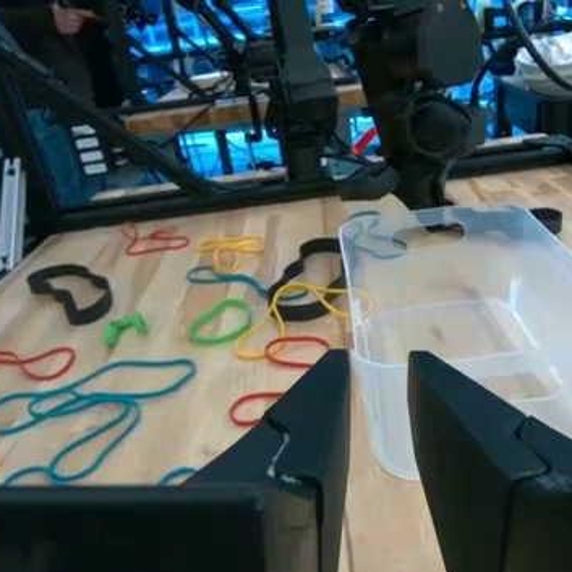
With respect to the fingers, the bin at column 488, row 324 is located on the right.
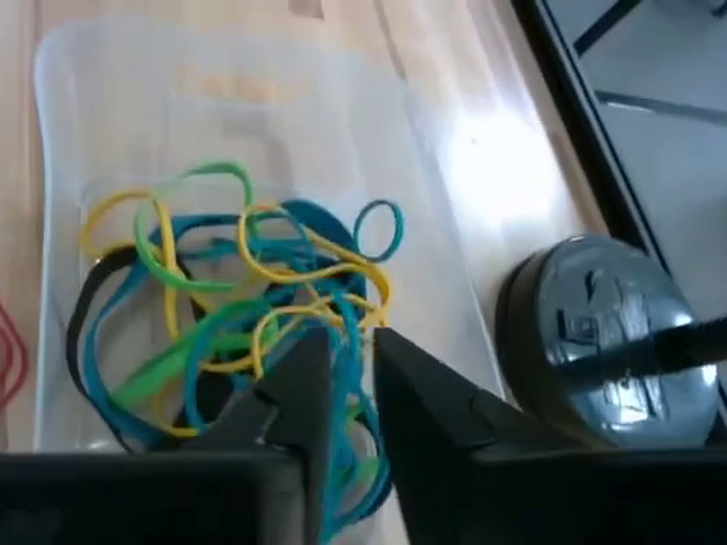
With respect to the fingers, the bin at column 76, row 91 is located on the left.
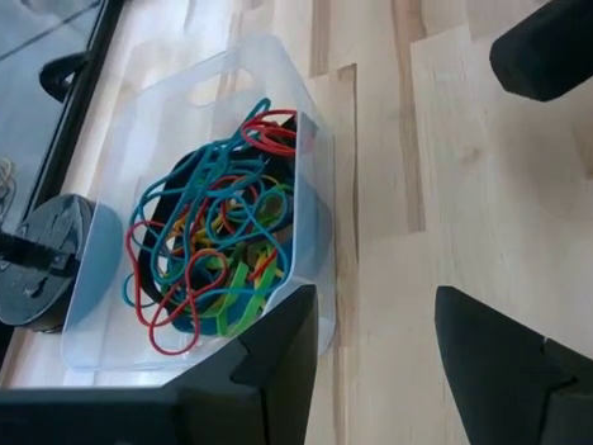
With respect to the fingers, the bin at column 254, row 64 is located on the left.
